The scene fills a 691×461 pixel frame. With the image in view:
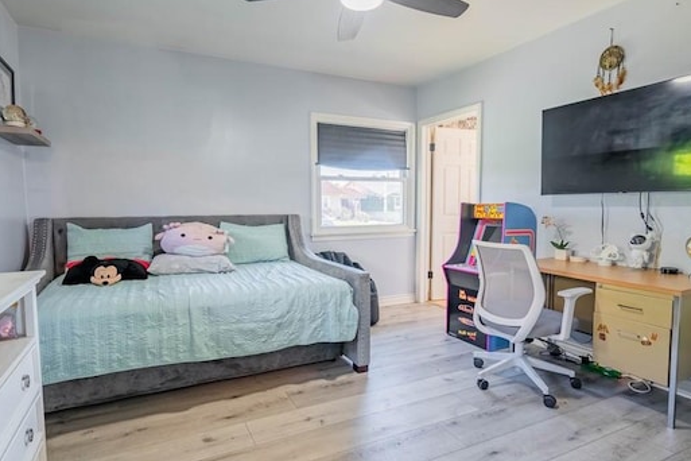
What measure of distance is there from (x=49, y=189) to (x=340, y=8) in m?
2.64

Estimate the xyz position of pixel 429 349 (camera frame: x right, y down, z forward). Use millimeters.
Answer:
(661, 952, 3110)

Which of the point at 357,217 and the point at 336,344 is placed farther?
the point at 357,217

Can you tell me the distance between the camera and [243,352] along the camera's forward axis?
7.67 ft

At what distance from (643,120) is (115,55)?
3856mm

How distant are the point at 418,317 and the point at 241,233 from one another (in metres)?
1.96

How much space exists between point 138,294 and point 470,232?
276cm

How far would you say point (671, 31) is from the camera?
2.43 m

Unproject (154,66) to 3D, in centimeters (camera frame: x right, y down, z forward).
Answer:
(-165, -140, 327)

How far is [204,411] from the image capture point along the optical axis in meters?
2.15

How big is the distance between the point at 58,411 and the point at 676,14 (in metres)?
4.27

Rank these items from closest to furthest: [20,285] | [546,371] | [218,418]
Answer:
[20,285] < [218,418] < [546,371]

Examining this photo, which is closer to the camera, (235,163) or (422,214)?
(235,163)

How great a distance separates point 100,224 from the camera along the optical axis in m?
3.08

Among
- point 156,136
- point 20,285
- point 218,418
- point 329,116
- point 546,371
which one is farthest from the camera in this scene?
point 329,116

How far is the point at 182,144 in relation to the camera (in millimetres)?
3410

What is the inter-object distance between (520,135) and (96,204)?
362cm

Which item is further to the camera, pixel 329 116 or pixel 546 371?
pixel 329 116

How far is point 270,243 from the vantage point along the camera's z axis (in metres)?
3.48

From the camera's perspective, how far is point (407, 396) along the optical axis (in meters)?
2.35

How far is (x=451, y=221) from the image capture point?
4.64m

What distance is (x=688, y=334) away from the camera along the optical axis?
6.84 feet

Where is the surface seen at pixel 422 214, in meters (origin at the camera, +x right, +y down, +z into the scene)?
(0.88, -0.18, 4.50)
